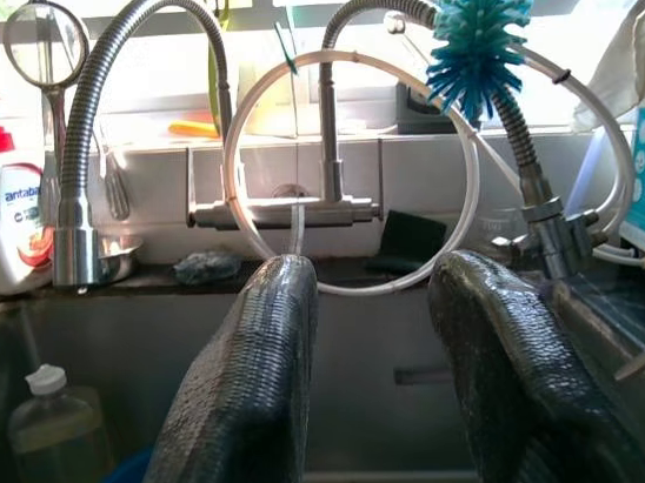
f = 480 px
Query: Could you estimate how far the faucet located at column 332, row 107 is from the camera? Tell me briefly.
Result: About 42.5 centimetres.
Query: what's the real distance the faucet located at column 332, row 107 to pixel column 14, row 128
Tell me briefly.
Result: My estimate is 31.1 centimetres.
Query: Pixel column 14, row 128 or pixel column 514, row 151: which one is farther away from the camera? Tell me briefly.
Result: Probably pixel column 14, row 128.
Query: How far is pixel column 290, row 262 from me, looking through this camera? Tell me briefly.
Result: About 9.4 centimetres from the camera.
